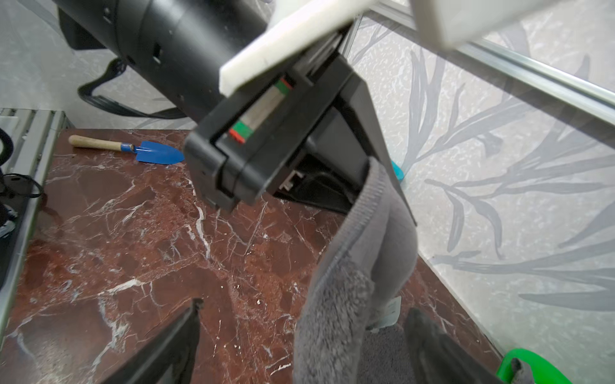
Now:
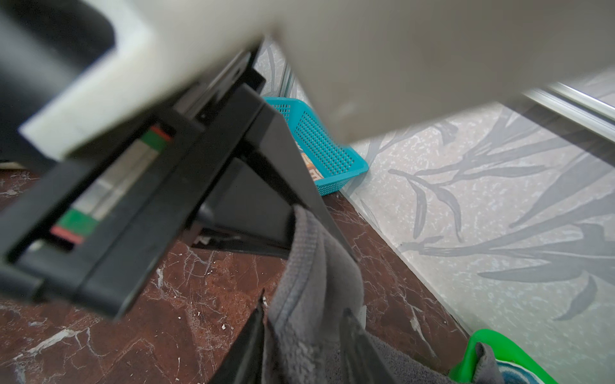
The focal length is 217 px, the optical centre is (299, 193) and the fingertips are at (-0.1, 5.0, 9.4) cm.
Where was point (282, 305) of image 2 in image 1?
[345, 238]
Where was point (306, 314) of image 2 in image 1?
[365, 249]
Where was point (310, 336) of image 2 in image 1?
[366, 269]
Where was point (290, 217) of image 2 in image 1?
[365, 164]
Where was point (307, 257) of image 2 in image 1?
[374, 199]
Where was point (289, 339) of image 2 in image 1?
[349, 266]
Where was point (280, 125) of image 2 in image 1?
[364, 90]
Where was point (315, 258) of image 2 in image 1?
[380, 201]
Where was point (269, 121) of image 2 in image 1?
[356, 86]
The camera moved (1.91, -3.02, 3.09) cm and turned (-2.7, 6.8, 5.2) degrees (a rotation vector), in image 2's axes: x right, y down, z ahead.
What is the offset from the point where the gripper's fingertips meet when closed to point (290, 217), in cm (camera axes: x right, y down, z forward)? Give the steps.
Same point in image 1: (365, 164)
Lens distortion: small
Without the rotation = (365, 164) rotated by (2.7, -6.8, -5.2) degrees = (335, 150)
Disparity in y = 150 - 217 = -67 px
Pixels from centre = 150 - 193 = -43 px
Depth = (focal length * move down - pixels from centre * move ahead) / disparity = (217 * (-3.02) - (-43) * 3.09) / (-67) = (-655.34 - (-132.87)) / (-67) = -522.47 / (-67) = 7.8 cm
Right of the camera = (x - centre x) * depth / focal length = (290 - 299) * 7.8 / 217 = -0.3 cm
Down from the camera = (y - centre y) * depth / focal length = (217 - 193) * 7.8 / 217 = 0.9 cm
Offset = (right, down, depth) - fingertips = (-0.3, 0.9, 7.8) - (-0.1, 5.0, 9.4) = (-0.2, -4.1, -1.6) cm
Between the fingers? no
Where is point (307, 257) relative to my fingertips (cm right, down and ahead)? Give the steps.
Same point in image 1: (374, 199)
Lens distortion: small
Without the rotation = (374, 199) rotated by (2.7, -6.8, -5.2) degrees = (346, 183)
Disparity in y = 183 - 257 = -74 px
Pixels from centre = 183 - 193 = -10 px
Depth = (focal length * move down - pixels from centre * move ahead) / disparity = (217 * (-3.02) - (-10) * 3.09) / (-74) = (-655.34 - (-30.9)) / (-74) = -624.44 / (-74) = 8.4 cm
Right of the camera ≈ 0.3 cm
Down from the camera ≈ 2.3 cm
Offset = (right, down, depth) - fingertips = (0.3, 2.3, 8.4) - (-0.1, 5.0, 9.4) = (0.4, -2.7, -1.0) cm
Between the fingers? no
